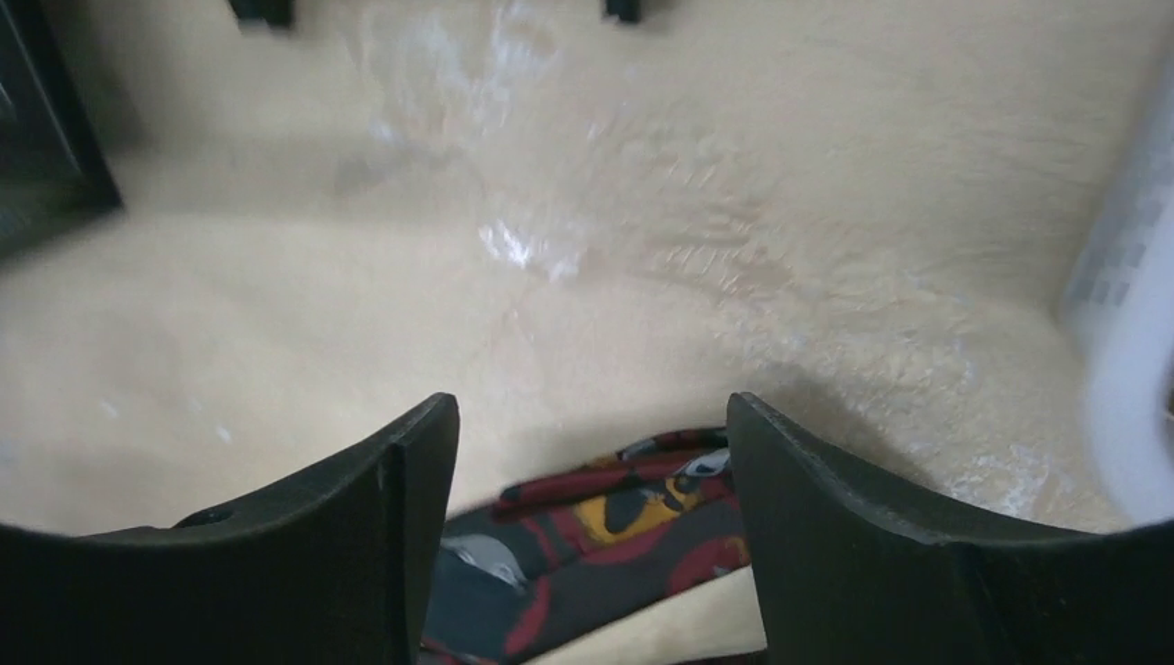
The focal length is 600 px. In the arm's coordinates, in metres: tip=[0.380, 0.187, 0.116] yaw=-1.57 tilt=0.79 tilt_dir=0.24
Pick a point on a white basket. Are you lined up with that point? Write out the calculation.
White basket: pixel (1119, 297)
Going straight down, the gripper lands at: (652, 346)
Gap right in the image ≈ 0.167 m
Gap up in the image ≈ 0.023 m
Image right, in the arm's axes = (cos(yaw), sin(yaw)) = (cos(-1.57), sin(-1.57)) = (0.001, -1.000)
Image up, in the arm's axes = (-sin(yaw), cos(yaw)) = (1.000, 0.001)
Move = gap right × image right + gap up × image up = 0.167 × (0.001, -1.000) + 0.023 × (1.000, 0.001) = (0.023, -0.167) m
Goal = tip + move = (0.380, 0.187) + (0.023, -0.167) = (0.403, 0.020) m
Length of the move = √(0.023² + (-0.167)²) = 0.169 m
Lined up (within 0.02 m)? 0.169 ≥ 0.02, so no
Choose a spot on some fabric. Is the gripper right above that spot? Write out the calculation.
Fabric: pixel (609, 534)
Going straight down, the gripper lands at: (652, 346)
Gap right in the image ≈ -0.017 m
Gap up in the image ≈ -0.083 m
Image right, in the arm's axes = (cos(yaw), sin(yaw)) = (cos(-1.57), sin(-1.57)) = (0.001, -1.000)
Image up, in the arm's axes = (-sin(yaw), cos(yaw)) = (1.000, 0.001)
Move = gap right × image right + gap up × image up = -0.017 × (0.001, -1.000) + (-0.083) × (1.000, 0.001) = (-0.083, 0.017) m
Goal = tip + move = (0.380, 0.187) + (-0.083, 0.017) = (0.297, 0.204) m
Length of the move = √((-0.083)² + 0.017²) = 0.085 m
Lined up (within 0.02 m)? 0.085 ≥ 0.02, so no
